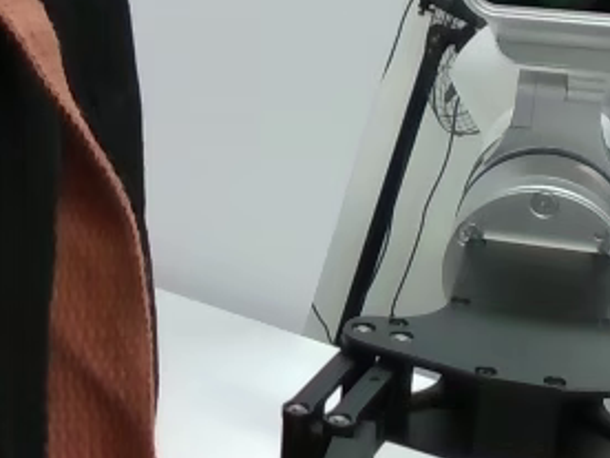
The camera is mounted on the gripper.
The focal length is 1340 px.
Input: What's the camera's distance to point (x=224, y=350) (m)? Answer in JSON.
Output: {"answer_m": 0.720}
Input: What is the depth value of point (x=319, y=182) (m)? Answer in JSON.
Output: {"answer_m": 0.804}
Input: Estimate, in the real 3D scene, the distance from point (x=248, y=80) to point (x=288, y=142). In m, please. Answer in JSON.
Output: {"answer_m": 0.044}
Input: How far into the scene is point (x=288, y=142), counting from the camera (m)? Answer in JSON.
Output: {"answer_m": 0.800}
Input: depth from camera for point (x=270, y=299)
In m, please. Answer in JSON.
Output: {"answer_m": 0.821}
